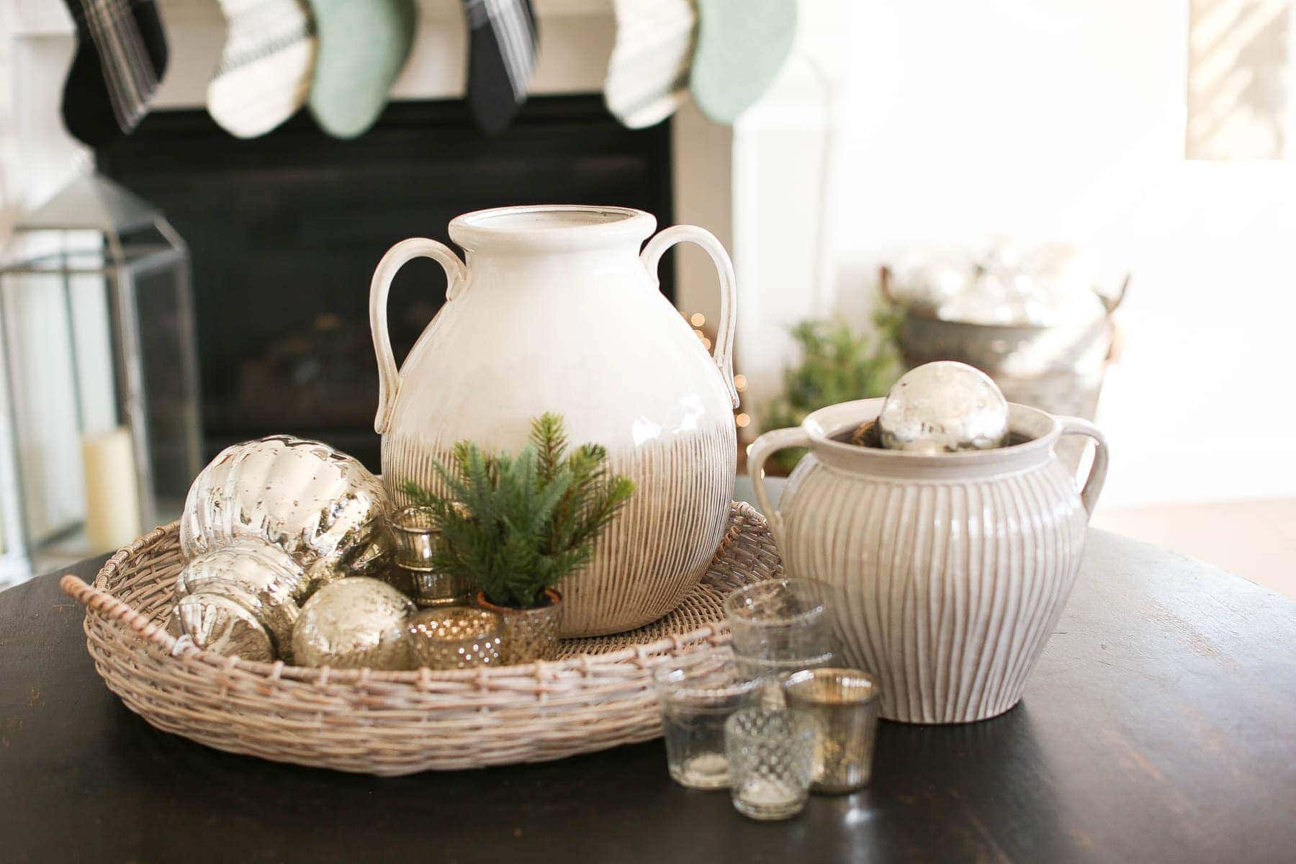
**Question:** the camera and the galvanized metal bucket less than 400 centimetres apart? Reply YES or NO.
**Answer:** YES.

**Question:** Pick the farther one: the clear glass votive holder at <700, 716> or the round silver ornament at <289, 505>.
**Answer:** The round silver ornament.

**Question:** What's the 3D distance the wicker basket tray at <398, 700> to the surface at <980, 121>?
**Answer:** 192.2 centimetres.

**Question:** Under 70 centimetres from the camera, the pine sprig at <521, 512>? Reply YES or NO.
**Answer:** NO.

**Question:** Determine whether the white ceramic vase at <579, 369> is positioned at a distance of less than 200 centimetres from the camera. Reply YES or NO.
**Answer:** YES.

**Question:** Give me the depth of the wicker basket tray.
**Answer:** 101.4 centimetres.

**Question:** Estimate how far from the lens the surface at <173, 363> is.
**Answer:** 271.8 centimetres.

